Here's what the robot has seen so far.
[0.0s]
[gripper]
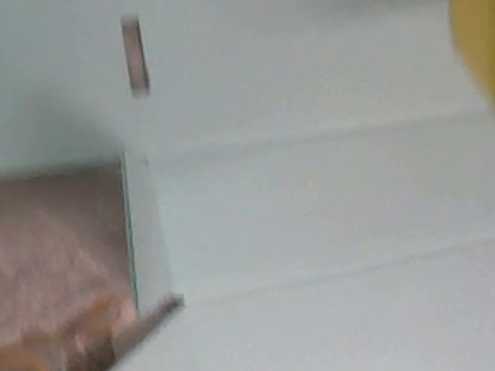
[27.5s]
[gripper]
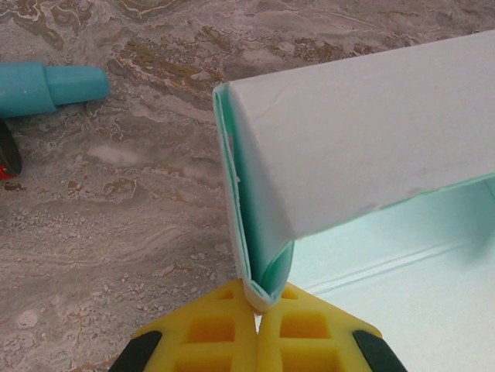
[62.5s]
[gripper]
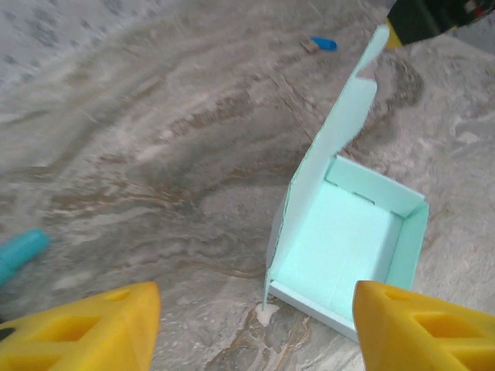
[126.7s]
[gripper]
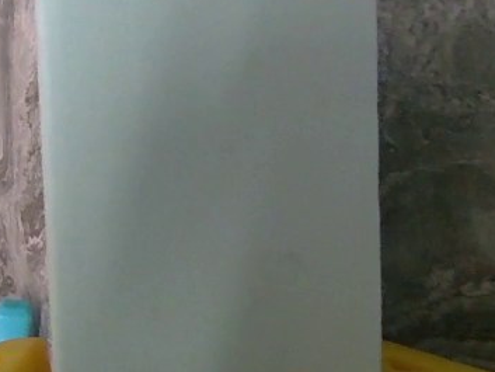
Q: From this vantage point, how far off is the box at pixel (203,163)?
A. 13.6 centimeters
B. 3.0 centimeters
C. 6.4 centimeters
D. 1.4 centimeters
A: C
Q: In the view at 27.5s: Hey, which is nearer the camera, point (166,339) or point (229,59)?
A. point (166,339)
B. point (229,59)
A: A
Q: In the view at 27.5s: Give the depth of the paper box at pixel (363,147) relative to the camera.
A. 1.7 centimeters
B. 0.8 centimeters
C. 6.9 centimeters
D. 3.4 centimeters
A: C
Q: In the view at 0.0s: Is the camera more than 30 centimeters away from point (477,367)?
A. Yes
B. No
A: B
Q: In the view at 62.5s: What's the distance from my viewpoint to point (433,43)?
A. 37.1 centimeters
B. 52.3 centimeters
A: B
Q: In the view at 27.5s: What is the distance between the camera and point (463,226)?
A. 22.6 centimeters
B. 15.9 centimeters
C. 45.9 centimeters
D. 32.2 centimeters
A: B
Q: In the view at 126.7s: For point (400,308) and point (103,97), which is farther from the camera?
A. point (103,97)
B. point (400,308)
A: B
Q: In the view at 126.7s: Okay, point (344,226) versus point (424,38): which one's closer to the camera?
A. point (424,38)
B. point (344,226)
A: B
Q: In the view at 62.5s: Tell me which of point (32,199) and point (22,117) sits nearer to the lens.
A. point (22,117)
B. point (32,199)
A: B
